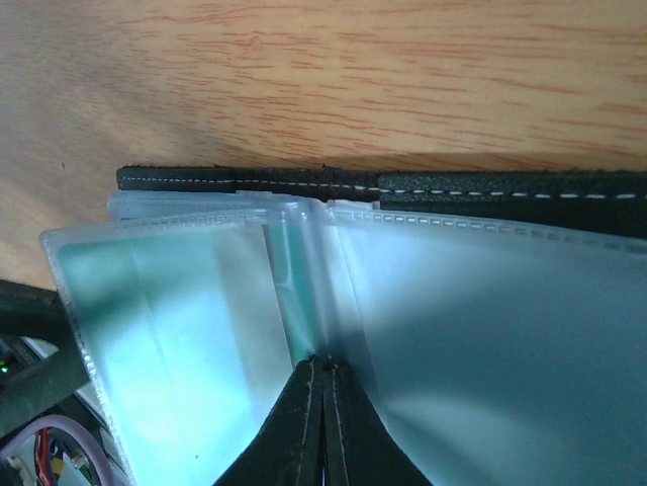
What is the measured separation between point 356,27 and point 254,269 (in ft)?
0.172

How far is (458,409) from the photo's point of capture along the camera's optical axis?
7.3 centimetres

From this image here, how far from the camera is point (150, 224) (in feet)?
0.329

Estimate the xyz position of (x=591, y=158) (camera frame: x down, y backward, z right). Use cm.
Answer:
(-1.1, -5.3, 3.7)

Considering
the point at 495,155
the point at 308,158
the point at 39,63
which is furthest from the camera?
the point at 39,63

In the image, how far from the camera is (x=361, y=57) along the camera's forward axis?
6.8cm

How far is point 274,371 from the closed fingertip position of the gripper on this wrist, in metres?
0.012

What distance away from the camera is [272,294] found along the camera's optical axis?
0.089m

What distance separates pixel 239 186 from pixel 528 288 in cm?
6.4

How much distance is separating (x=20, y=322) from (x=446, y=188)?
0.352 feet

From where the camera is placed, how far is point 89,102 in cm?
13.0

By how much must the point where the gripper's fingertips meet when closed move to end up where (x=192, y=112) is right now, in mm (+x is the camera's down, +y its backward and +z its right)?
(-66, -5, -33)

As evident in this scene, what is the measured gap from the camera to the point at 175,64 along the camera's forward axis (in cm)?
9.8

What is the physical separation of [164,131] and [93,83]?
0.122ft

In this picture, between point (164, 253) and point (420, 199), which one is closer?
point (420, 199)

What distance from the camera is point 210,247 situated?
9.2 cm

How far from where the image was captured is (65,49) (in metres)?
0.128

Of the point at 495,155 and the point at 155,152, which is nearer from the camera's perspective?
the point at 495,155

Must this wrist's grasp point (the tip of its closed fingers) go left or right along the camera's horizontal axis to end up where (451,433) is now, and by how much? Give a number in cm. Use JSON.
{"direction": "right", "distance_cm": 2.5}

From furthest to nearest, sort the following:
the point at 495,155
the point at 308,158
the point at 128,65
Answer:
the point at 128,65 > the point at 308,158 > the point at 495,155

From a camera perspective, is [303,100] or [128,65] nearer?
[303,100]

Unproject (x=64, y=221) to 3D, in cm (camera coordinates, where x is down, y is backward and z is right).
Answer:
(-0.9, -17.8, -11.6)

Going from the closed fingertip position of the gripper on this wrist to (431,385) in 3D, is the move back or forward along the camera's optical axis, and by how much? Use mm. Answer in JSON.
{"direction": "back", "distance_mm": 21}

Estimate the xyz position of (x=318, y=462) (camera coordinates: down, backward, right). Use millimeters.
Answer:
(35, -62, 0)

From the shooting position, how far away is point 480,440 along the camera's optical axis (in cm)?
7.2
